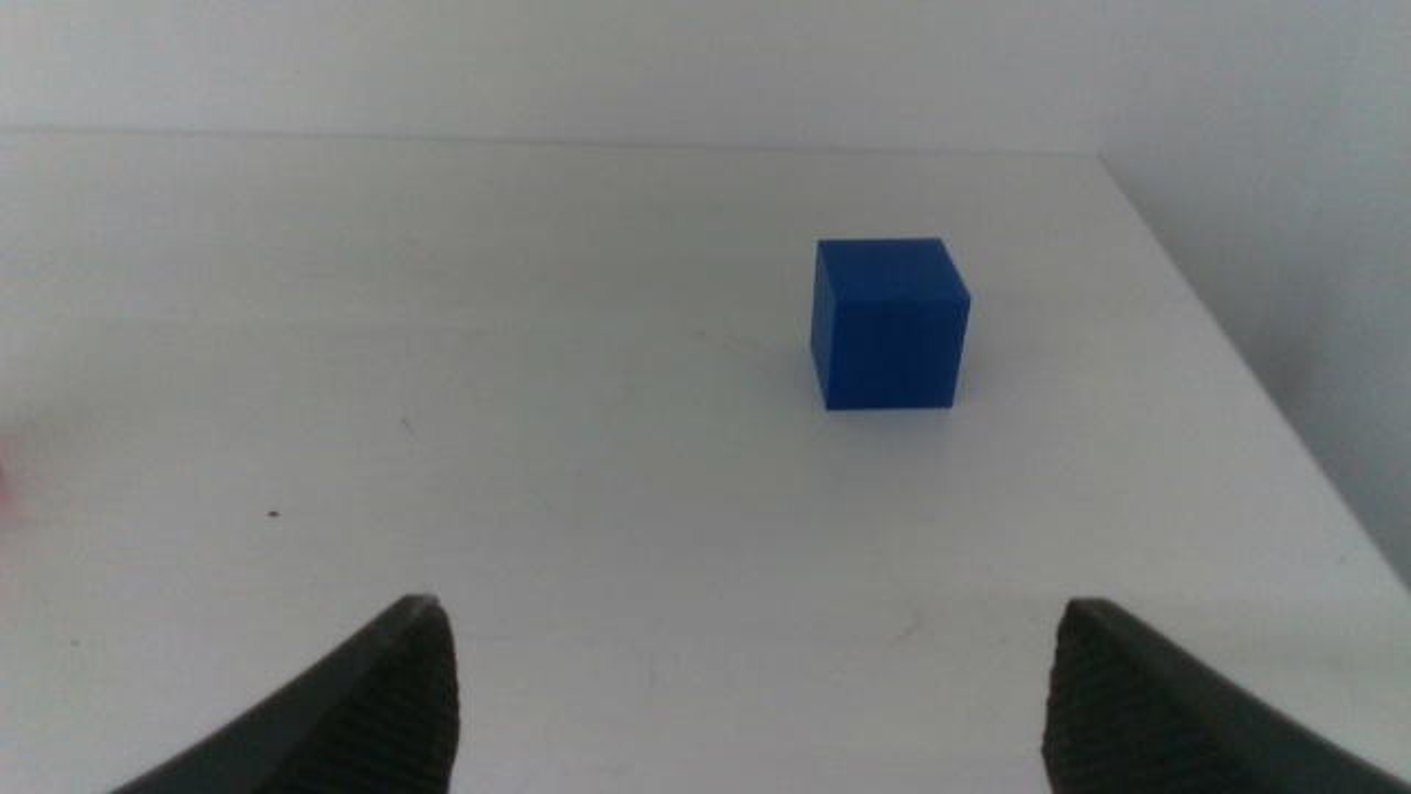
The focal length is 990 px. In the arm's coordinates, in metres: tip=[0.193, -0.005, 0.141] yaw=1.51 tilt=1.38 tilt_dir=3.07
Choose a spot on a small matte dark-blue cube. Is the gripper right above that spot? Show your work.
Small matte dark-blue cube: pixel (887, 323)
Spot straight below the gripper: below the picture
Offset right in the picture ≈ 0.064 m
Offset up in the picture ≈ 0.252 m
Picture right, in the arm's axes = (cos(yaw), sin(yaw)) = (cos(1.51), sin(1.51)) = (0.061, 0.998)
Picture up, in the arm's axes = (-sin(yaw), cos(yaw)) = (-0.998, 0.061)
Move = offset right × picture right + offset up × picture up = 0.064 × (0.061, 0.998) + 0.252 × (-0.998, 0.061) = (-0.248, 0.079) m
New position = tip + move = (0.193, -0.005) + (-0.248, 0.079) = (-0.055, 0.074) m
Length of the move = √((-0.248)² + 0.079²) = 0.260 m
Lined up (within 0.02 m)? 0.260 ≥ 0.02, so no
